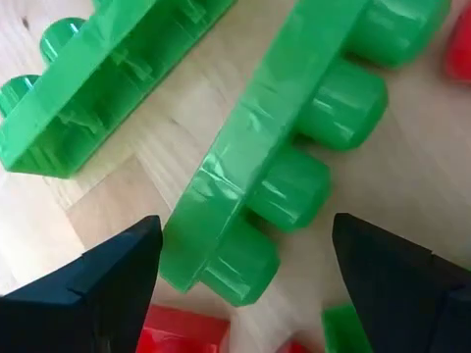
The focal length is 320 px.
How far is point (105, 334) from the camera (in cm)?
6.1
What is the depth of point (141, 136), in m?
0.12
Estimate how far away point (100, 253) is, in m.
0.08
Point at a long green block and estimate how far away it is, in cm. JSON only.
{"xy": [146, 30], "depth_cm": 10.8}
